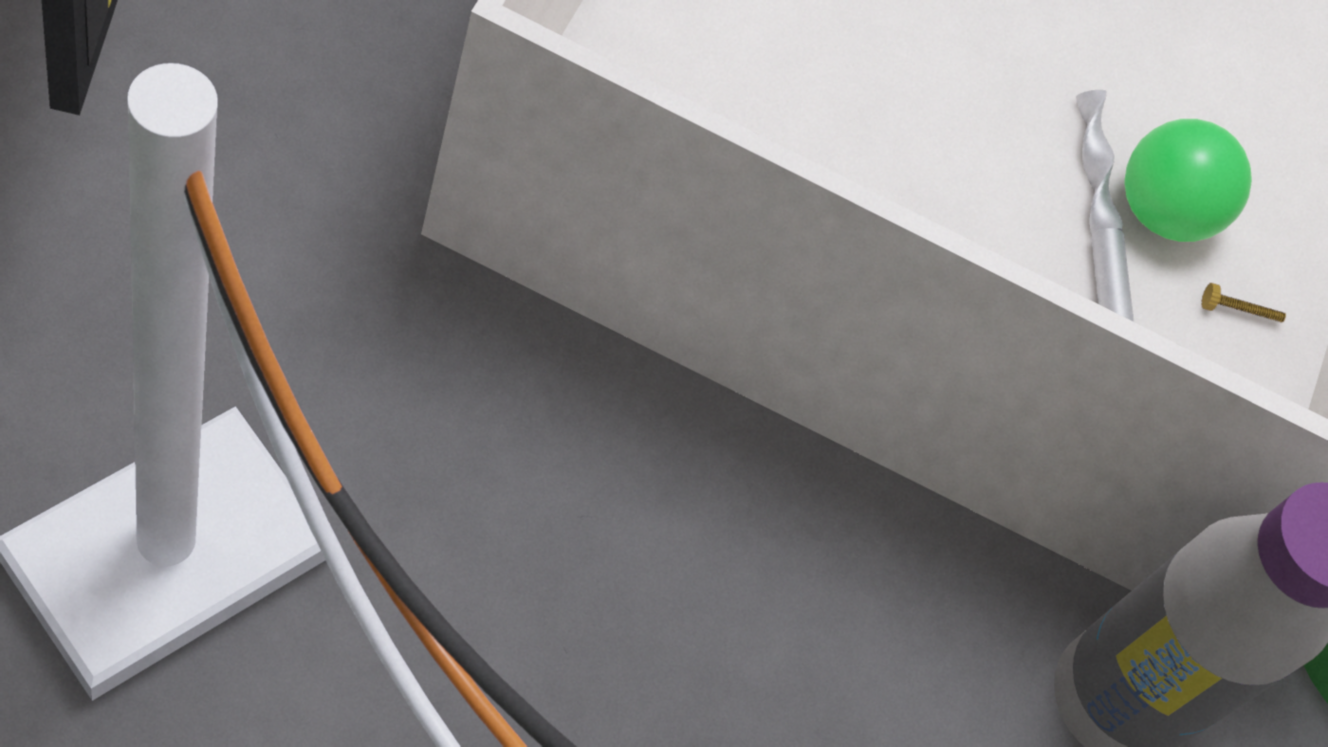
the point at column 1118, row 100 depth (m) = 0.74
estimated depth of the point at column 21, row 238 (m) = 0.63
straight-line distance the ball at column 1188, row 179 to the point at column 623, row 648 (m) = 0.25
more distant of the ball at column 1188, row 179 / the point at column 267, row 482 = ball at column 1188, row 179
